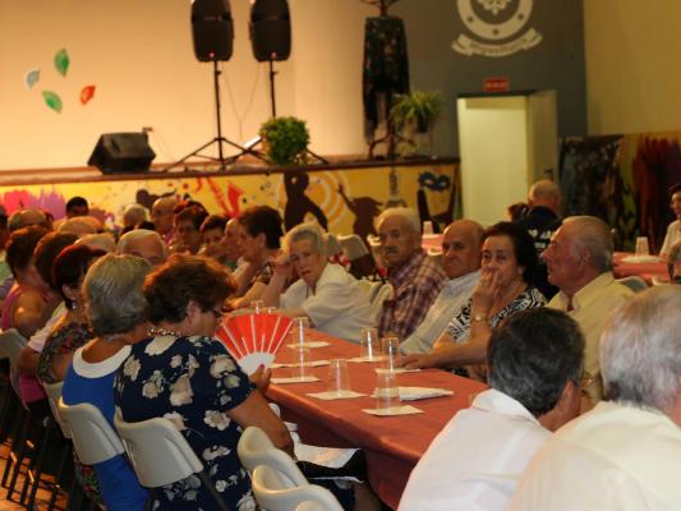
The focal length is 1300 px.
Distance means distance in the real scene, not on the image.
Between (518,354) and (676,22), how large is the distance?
34.7ft

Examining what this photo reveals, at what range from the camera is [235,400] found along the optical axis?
12.6ft

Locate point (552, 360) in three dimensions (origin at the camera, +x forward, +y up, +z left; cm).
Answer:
(273, -22, -45)

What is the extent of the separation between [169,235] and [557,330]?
865 cm

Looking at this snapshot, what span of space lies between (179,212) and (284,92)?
27.5ft

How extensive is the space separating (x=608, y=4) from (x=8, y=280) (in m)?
8.59

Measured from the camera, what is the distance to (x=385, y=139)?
15.3 meters

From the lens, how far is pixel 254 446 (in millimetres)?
3266

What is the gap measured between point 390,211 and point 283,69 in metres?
11.8

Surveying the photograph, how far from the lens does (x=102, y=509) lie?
5.32 meters

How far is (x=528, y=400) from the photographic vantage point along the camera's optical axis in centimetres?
271

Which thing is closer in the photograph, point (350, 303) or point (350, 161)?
point (350, 303)

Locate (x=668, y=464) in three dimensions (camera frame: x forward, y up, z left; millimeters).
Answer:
(2032, -326, -512)

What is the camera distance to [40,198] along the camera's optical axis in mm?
13546

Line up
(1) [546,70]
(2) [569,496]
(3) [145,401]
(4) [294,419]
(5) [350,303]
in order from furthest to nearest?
(1) [546,70] → (5) [350,303] → (4) [294,419] → (3) [145,401] → (2) [569,496]

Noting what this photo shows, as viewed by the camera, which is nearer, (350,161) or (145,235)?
(145,235)

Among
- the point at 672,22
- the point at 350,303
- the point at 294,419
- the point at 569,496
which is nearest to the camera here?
the point at 569,496

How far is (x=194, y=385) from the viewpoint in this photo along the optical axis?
384 centimetres

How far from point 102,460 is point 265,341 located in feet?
2.75

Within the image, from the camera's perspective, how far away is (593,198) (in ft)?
47.6

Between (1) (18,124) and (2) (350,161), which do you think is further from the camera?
(1) (18,124)

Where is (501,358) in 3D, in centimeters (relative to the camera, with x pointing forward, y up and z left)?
(274, -22, -34)

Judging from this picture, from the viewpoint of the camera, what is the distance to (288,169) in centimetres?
1409
